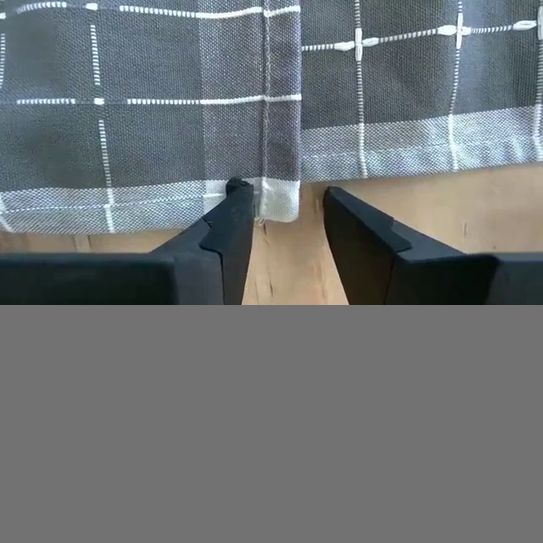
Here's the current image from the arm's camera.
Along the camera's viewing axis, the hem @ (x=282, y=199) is 10.5 centimeters out.
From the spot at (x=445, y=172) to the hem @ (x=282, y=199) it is 6.5 centimeters.
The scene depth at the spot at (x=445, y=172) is 10.7 centimeters.
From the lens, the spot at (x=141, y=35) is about 9.9 centimeters away.
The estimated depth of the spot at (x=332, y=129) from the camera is 10.5 centimeters.
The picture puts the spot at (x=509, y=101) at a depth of 10.5 centimeters.
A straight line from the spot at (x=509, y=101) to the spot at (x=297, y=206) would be 9.1 centimeters long.
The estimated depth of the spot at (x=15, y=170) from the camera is 10.1 centimeters.
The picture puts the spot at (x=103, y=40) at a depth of 9.7 centimeters.
